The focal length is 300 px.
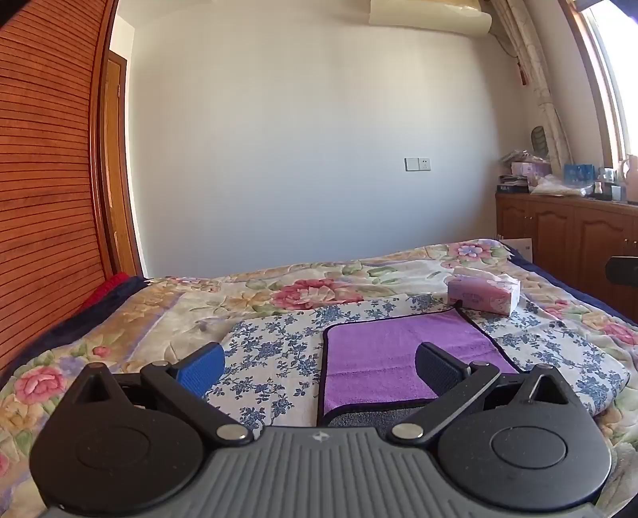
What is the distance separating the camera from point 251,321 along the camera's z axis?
2.181 ft

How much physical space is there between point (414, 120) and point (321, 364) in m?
1.71

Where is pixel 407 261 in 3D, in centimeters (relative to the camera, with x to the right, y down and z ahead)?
(30.1, -5.0, 101.4)

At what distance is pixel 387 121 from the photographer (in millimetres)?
1614

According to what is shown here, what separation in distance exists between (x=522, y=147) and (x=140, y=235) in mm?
2767

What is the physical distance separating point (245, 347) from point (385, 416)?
332mm

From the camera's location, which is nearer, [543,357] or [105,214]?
[543,357]

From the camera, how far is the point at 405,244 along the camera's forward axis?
181.9 centimetres

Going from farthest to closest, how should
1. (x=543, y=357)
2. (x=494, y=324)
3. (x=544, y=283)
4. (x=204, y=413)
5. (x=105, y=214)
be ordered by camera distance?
1. (x=105, y=214)
2. (x=544, y=283)
3. (x=494, y=324)
4. (x=543, y=357)
5. (x=204, y=413)

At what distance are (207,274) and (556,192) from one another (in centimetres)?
212.4

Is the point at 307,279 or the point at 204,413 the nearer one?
the point at 204,413

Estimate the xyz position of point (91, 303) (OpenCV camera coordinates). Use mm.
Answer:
(-686, 82, 685)

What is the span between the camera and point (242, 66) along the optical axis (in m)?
1.48

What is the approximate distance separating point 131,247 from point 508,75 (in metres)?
2.93

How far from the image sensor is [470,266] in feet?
3.04

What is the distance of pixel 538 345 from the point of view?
0.39 meters

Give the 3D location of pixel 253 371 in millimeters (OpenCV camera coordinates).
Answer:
(-110, 152, 450)

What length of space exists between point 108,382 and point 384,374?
1.236 feet

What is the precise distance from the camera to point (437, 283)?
0.81 m

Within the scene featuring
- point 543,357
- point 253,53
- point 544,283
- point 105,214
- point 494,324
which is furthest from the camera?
point 253,53

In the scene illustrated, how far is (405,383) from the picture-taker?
369mm

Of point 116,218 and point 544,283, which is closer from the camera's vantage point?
point 544,283

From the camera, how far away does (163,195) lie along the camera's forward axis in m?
1.69
